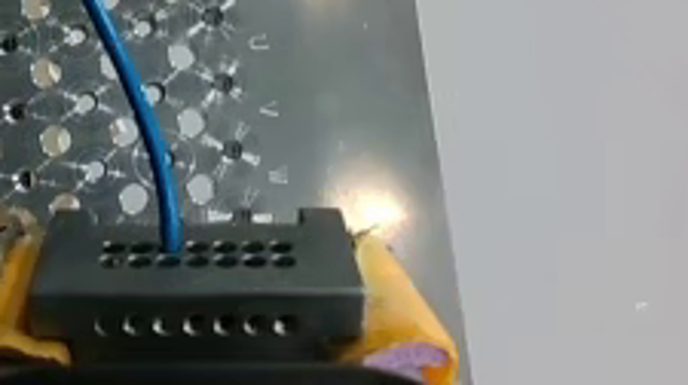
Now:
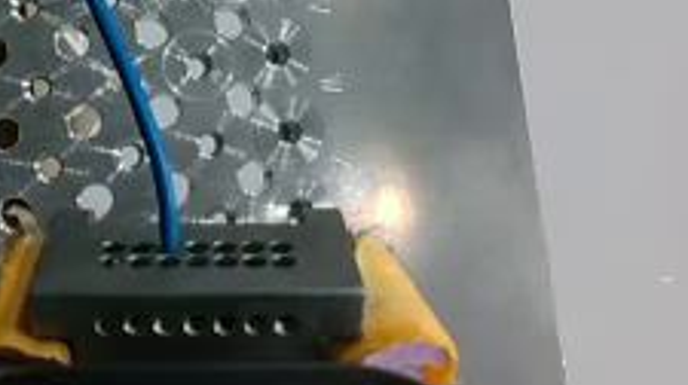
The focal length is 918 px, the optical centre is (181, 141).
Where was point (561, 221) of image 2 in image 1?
[466, 227]
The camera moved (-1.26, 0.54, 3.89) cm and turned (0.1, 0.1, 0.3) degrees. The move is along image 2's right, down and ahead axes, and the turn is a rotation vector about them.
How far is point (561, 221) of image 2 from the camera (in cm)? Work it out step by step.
Match in image 1: (466, 227)
Lens distortion: small
Corrected for the turn = (466, 227) rotated by (-0.1, -0.1, -0.3) degrees = (465, 227)
Shift in x = 465 - 561 = -96 px
Pixels from centre = 465 - 181 = 284 px
Depth = (focal length · move right - pixels from centre · move ahead) / shift = (918 · (-1.26) - 284 · 3.89) / (-96) = (-1156.68 - 1104.76) / (-96) = -2261.44 / (-96) = 23.6 cm
